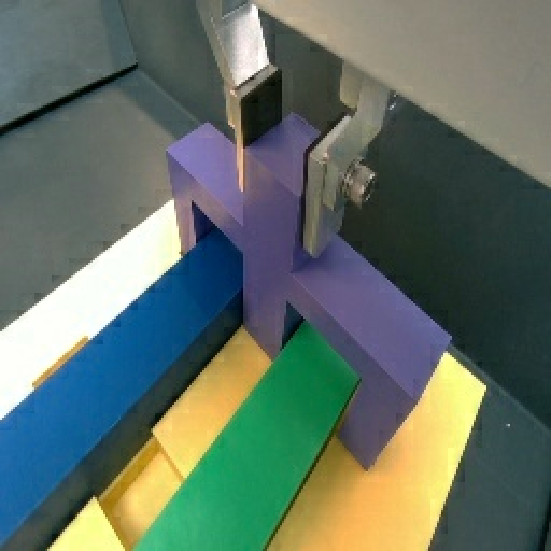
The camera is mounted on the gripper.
Check: the spot at pixel 156,257 nearer than 46 cm to camera?
=> Yes
How far does the camera sit from the spot at pixel 186,442, in centimetres? No need to be exact.
=> 17
Not the pixel distance, the real one: how far is the spot at pixel 470,444 from the spot at pixel 85,453, in centimetres? No need to be exact.
=> 25
How much distance lies between the spot at pixel 158,138 and the spot at pixel 156,257, point to point, in centimetres? No need to be exact.
=> 19
Which is the more distant of the spot at pixel 85,453 and the spot at pixel 158,138?
=> spot at pixel 158,138
Could you estimate how far the spot at pixel 500,328 is from the camera, in centimetres? No need to be exact.
=> 26
How far into the scene is the spot at pixel 386,164, counting from the camera, in centimetres? No need to be exact.
=> 28
Give me the range from the camera to the spot at pixel 470,444. Measure in centimetres. No need to be exact.
=> 24
